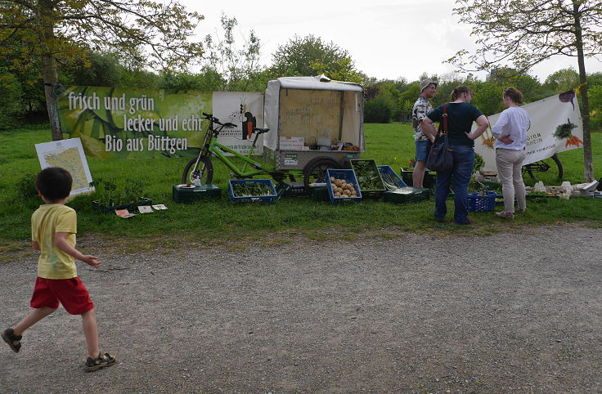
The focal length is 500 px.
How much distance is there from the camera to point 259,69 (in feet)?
82.4

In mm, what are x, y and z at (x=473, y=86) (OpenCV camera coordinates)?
(14844, -9555, 42750)

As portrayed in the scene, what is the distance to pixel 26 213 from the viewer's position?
24.7ft

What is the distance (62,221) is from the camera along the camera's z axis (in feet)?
10.4

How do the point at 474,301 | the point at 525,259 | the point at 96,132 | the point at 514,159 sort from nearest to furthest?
the point at 474,301 < the point at 525,259 < the point at 514,159 < the point at 96,132

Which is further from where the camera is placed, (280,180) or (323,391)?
(280,180)

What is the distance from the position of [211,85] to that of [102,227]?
713 inches

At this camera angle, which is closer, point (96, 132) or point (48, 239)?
point (48, 239)

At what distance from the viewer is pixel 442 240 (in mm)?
6691

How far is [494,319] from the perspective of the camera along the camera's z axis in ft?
13.6

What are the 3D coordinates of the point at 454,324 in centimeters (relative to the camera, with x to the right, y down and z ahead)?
(125, 104, 405)

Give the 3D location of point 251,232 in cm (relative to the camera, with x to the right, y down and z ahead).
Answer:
(-69, 50, 693)

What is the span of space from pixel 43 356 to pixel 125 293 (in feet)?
4.02

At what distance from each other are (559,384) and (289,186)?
645cm

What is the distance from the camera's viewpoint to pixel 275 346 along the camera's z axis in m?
3.62

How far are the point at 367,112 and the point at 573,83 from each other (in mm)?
20676

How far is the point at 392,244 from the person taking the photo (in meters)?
6.52

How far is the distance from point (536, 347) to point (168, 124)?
317 inches

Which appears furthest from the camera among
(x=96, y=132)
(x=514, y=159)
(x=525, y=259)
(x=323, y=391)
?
(x=96, y=132)

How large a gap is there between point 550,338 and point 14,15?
8.67 metres

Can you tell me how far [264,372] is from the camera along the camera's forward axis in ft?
10.7

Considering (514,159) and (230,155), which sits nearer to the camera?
(514,159)

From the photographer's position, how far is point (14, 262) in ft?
18.2
